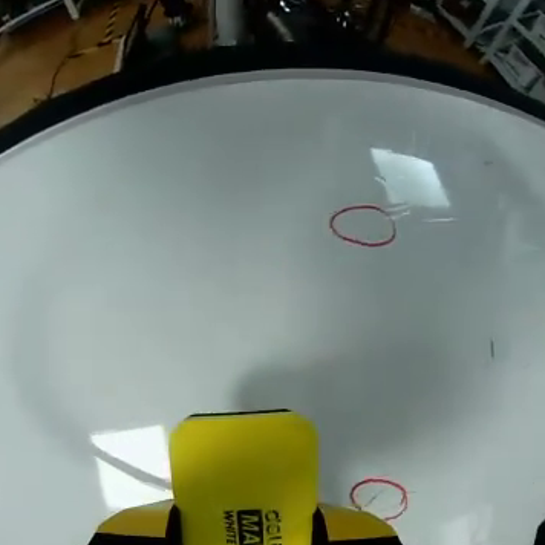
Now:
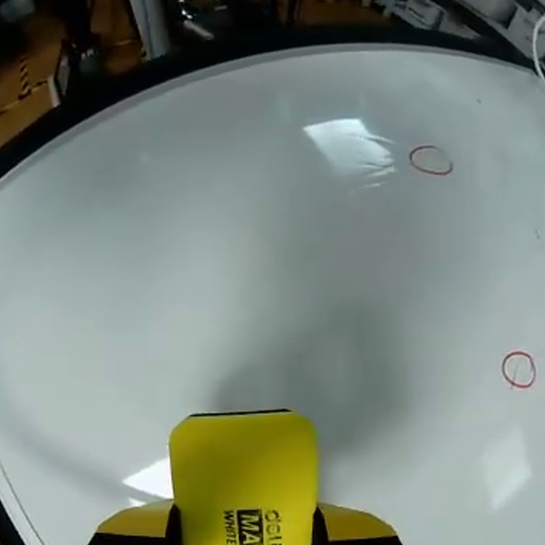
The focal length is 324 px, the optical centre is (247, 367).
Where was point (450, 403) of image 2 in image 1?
hidden
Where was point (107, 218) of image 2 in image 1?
[23, 236]
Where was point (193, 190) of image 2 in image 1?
[85, 226]
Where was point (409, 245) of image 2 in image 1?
[269, 326]
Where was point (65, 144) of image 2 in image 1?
[26, 150]
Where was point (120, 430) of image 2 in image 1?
out of view
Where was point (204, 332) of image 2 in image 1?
[51, 361]
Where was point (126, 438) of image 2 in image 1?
out of view
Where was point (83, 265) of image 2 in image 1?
out of view
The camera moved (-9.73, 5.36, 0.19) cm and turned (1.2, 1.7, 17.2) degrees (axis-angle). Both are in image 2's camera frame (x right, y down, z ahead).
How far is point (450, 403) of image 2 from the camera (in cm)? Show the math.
Same point in image 1: hidden, so can't triangulate
Depth by eye ≈ 16.3 cm
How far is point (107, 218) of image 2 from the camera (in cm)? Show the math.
Same point in image 1: (23, 236)
Lens distortion: too large to triangulate
Depth by eye ≈ 16.9 cm
